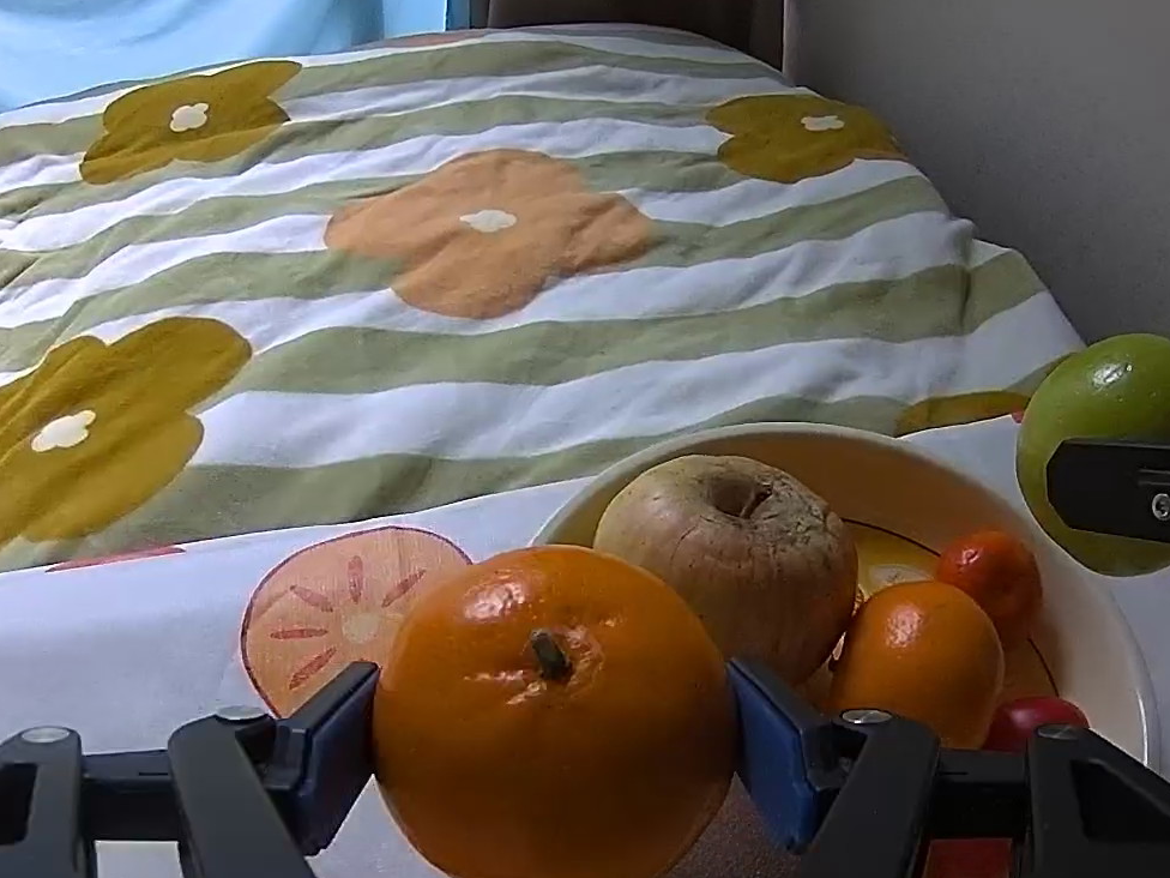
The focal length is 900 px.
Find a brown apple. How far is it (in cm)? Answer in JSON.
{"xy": [728, 563], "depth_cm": 21.5}
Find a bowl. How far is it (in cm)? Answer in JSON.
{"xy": [1129, 665], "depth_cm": 22.9}
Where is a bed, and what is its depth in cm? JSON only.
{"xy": [392, 269], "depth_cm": 73.7}
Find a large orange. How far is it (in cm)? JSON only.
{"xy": [554, 725], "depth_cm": 11.7}
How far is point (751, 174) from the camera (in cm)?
86.7
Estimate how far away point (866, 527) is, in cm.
30.1
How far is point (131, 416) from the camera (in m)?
0.60
